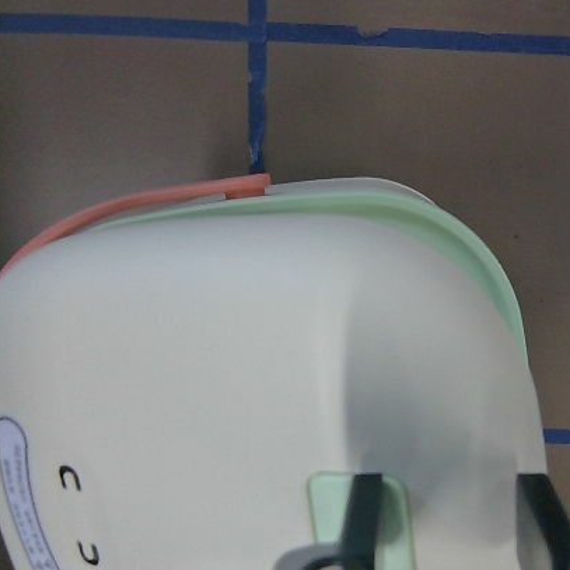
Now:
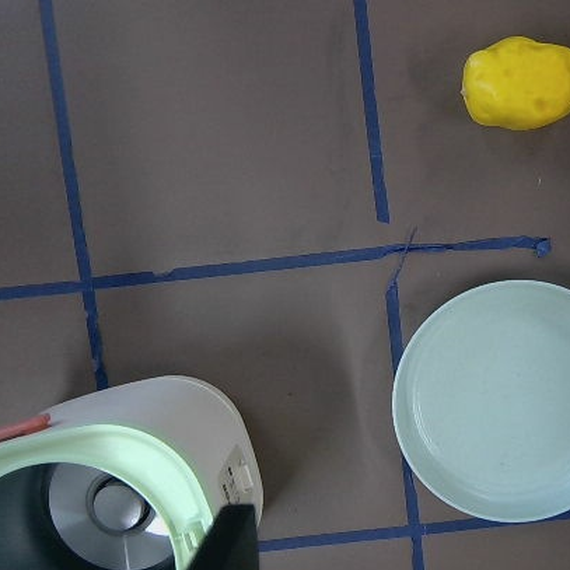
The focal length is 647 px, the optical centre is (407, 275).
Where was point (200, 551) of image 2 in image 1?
on the gripper
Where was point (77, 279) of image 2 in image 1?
[245, 22]
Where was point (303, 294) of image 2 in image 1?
[564, 96]
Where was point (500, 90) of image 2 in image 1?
out of view
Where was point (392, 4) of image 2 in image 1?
out of view
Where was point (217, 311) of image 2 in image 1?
[440, 102]
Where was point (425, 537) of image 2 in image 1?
out of view
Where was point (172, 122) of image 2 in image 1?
out of view
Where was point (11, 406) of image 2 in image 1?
[122, 198]
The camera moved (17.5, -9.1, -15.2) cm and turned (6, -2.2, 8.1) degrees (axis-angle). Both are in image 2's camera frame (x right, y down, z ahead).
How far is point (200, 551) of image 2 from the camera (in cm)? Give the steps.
In image 1: it moves with the camera, so can't triangulate
Estimated depth: about 12.4 cm
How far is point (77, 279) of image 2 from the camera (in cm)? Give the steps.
In image 1: (245, 22)
Lens distortion: small
Without the rotation = (245, 22) rotated by (-6, 2.2, -8.1) degrees = (248, 121)
Shift in x = 248 - 77 = 171 px
Pixels from centre = 248 - 407 = -159 px
Depth = (focal length * move right - pixels from centre * move ahead) / shift = (647 * 17.5 - (-159) * (-15.2)) / 171 = (11322.5 - 2416.8) / 171 = 8905.7 / 171 = 52.1 cm
